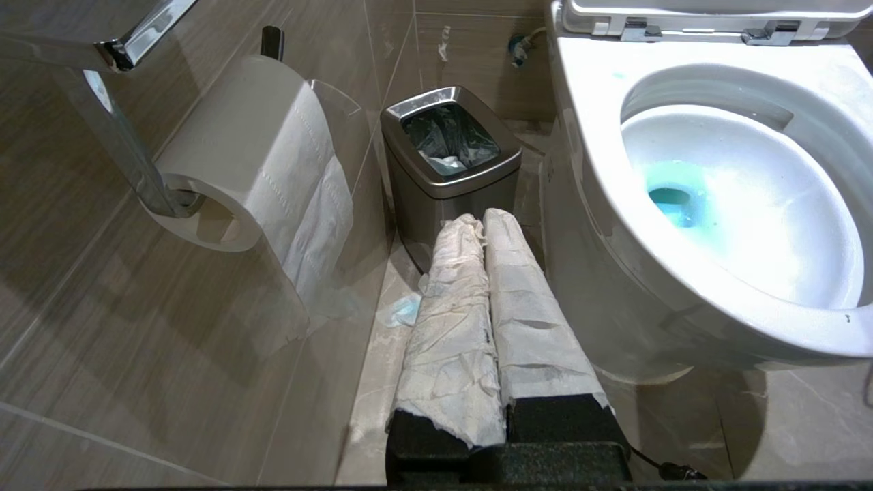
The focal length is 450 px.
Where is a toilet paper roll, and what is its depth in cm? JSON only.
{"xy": [249, 155], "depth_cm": 23.5}
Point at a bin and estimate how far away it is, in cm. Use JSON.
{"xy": [453, 149], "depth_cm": 86.4}
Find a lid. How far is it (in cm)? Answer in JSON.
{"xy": [774, 22], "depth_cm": 59.0}
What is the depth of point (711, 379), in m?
0.761
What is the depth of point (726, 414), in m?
0.726
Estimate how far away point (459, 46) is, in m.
1.067
